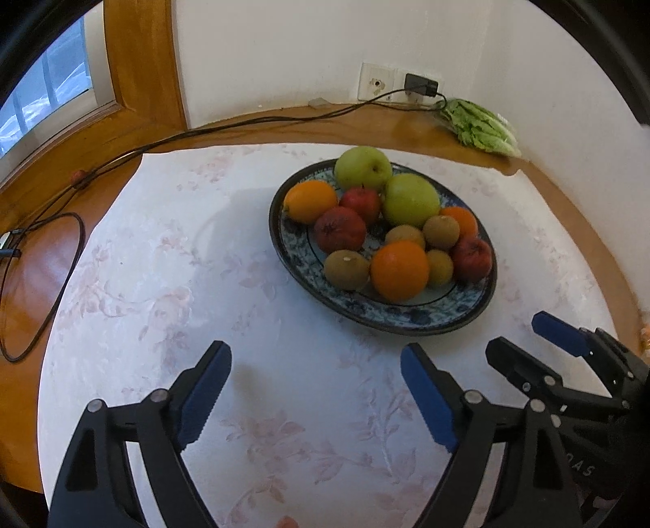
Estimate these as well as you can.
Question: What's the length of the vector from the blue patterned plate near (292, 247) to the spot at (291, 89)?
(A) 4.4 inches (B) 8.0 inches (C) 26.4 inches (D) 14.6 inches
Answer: (D)

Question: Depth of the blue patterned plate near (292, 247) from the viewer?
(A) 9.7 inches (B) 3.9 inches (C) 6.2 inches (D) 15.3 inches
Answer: (C)

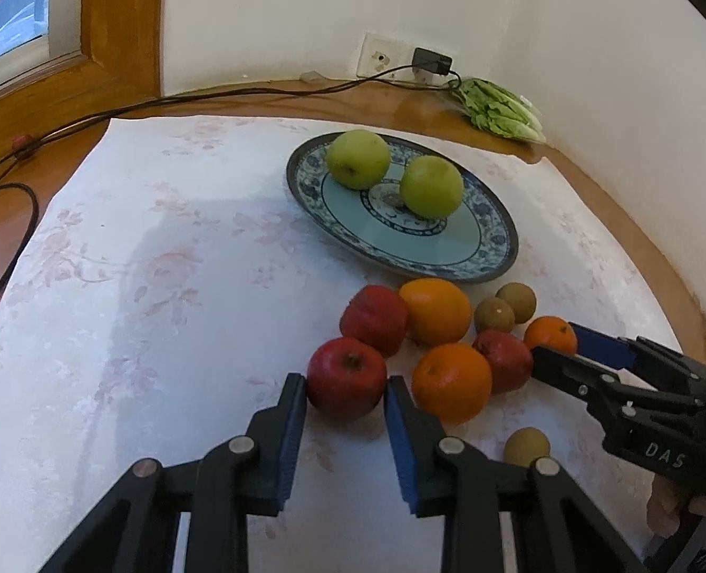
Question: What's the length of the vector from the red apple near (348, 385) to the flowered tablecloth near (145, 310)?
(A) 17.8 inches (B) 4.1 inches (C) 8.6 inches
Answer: (B)

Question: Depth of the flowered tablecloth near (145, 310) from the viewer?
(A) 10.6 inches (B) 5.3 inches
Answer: (B)

